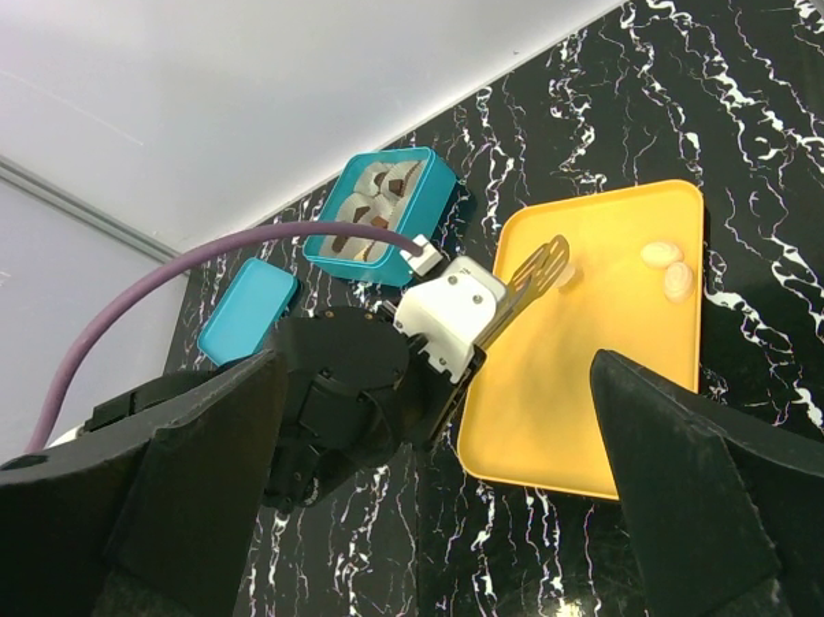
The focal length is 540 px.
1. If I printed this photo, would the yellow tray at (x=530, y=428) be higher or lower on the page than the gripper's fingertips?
lower
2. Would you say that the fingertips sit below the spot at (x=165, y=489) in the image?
no
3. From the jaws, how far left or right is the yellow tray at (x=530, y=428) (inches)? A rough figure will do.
right: 3
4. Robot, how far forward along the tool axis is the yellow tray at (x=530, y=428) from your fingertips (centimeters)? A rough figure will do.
15
